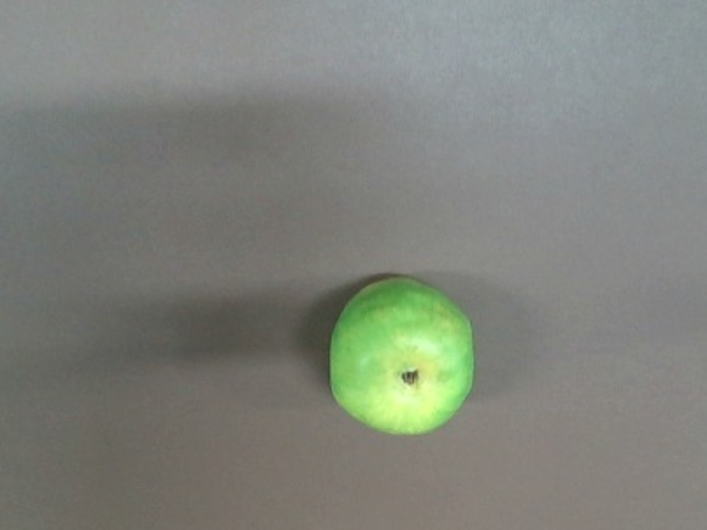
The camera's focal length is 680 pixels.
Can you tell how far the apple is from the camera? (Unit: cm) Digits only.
32.7
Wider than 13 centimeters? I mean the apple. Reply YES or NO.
NO
